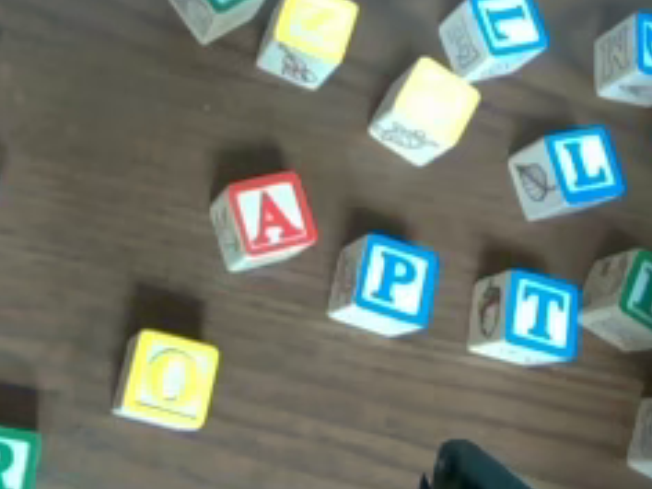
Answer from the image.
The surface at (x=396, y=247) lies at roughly 14 inches from the camera.
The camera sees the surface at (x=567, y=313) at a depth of 15 inches.
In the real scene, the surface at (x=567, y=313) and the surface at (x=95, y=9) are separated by 9 inches, point to point.
